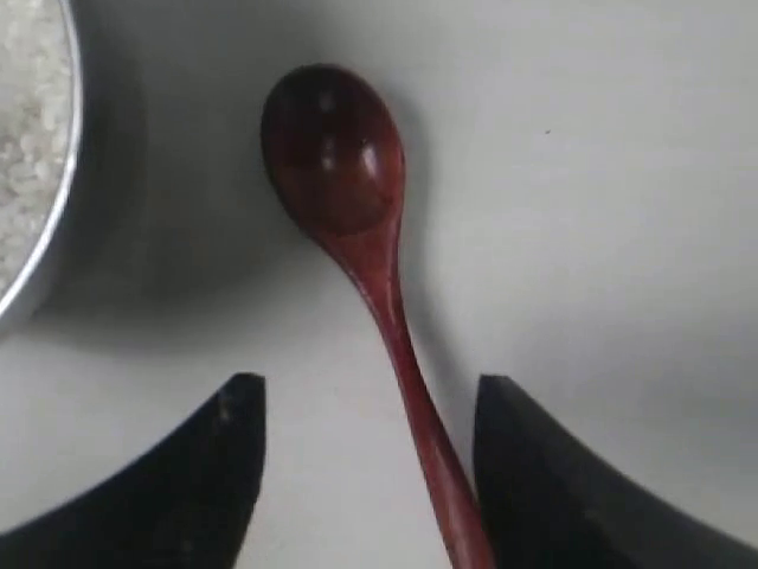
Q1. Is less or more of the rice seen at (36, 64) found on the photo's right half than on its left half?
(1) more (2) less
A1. 2

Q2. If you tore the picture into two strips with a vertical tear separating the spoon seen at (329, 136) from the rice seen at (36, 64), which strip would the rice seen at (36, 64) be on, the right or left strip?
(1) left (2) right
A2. 1

